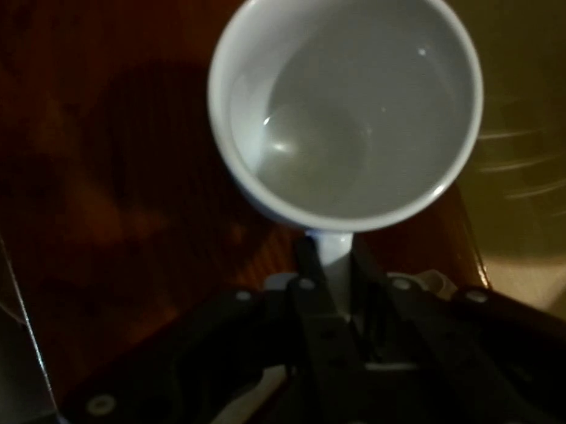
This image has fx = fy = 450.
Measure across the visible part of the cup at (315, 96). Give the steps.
Physical span ≈ 8.4 cm
Endpoints: (226, 26), (439, 194)
Span in the image = √((439 - 226)² + (194 - 26)²) = 271 px
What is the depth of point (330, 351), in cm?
9.2
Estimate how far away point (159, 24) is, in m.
0.267
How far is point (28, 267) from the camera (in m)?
0.287
